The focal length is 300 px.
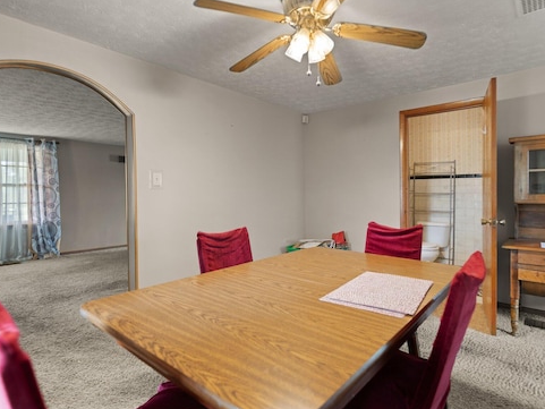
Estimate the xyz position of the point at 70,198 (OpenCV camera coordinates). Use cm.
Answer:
(-421, -12, 666)

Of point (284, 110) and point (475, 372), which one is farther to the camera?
point (284, 110)

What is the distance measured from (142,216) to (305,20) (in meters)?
2.01

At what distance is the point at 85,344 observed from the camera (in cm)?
244

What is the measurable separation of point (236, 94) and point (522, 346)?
3.50 metres

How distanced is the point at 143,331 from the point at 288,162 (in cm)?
342

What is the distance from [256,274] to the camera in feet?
5.20

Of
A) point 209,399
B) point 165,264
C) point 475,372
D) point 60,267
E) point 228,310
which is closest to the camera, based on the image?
point 209,399

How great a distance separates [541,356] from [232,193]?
299 centimetres

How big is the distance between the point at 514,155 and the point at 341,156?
75.3 inches

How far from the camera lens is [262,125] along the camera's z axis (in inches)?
149

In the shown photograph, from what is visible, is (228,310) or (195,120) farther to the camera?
(195,120)

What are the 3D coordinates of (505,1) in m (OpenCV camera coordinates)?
(1.40, -1.22, 1.72)

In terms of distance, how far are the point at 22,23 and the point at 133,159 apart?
1089 mm

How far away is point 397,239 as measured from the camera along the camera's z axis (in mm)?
2154

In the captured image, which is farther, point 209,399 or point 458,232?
point 458,232

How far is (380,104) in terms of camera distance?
362 cm

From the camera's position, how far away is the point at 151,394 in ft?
5.95

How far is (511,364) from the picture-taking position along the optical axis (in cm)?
194

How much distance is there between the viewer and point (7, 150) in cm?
584

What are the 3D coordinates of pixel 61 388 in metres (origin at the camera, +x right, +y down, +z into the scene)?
(-1.26, 1.10, 1.92)

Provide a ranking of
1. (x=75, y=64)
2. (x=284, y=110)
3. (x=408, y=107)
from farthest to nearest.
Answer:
(x=284, y=110), (x=408, y=107), (x=75, y=64)

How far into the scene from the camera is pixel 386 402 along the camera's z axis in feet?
3.32
